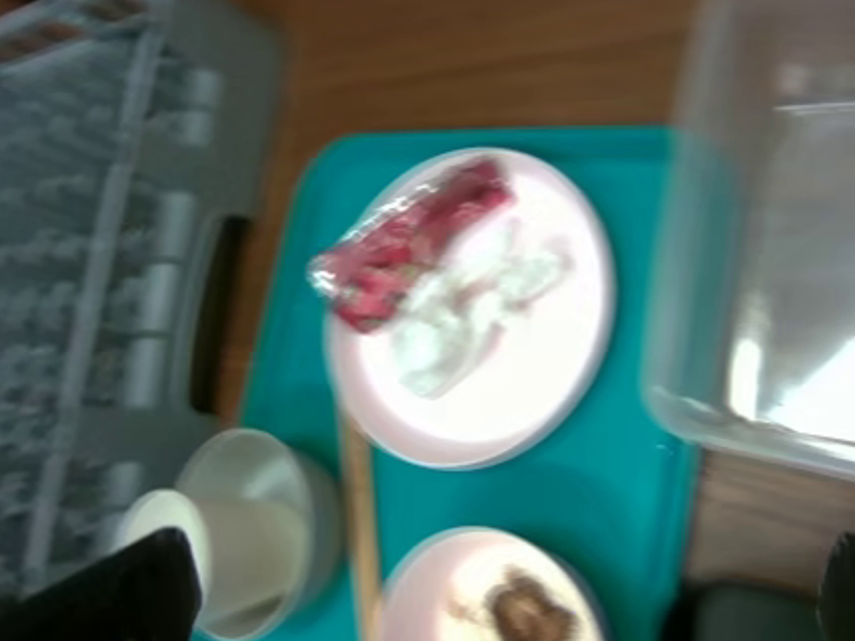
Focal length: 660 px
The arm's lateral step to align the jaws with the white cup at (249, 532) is 140 millimeters to the left.
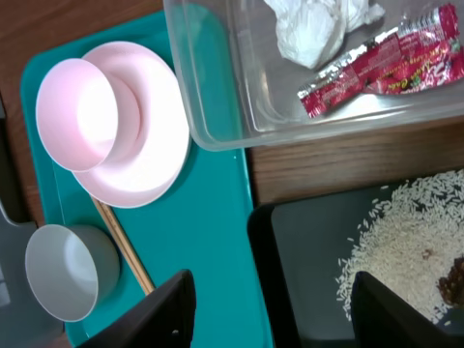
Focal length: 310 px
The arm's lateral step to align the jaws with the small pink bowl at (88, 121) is 228 millimeters to the left.
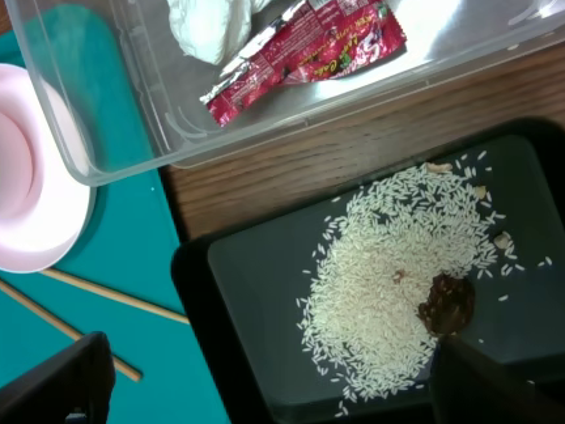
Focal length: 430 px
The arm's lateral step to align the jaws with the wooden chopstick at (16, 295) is 253 millimeters to the left.
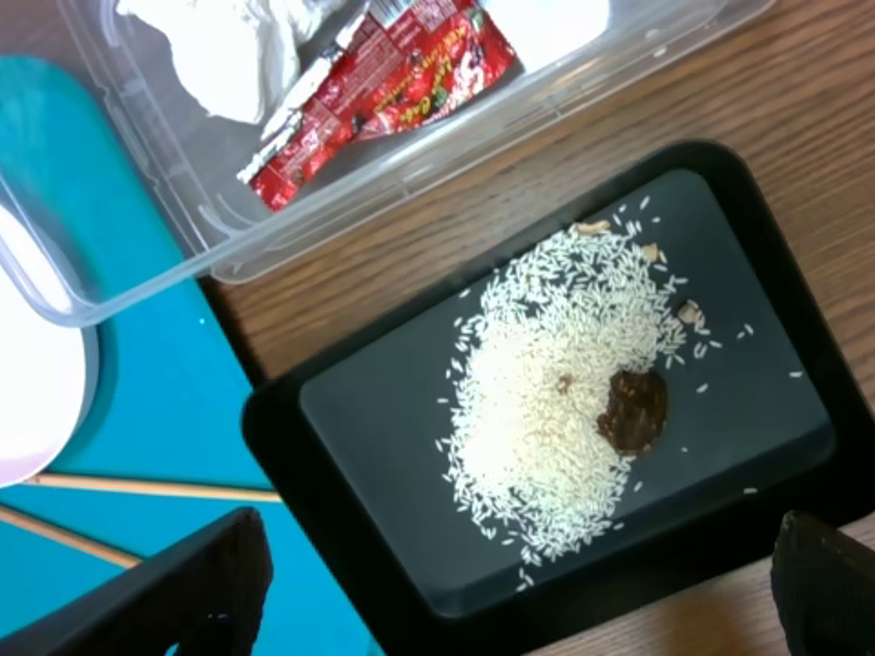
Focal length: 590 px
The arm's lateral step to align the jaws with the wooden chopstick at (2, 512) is 332 millimeters to the left.
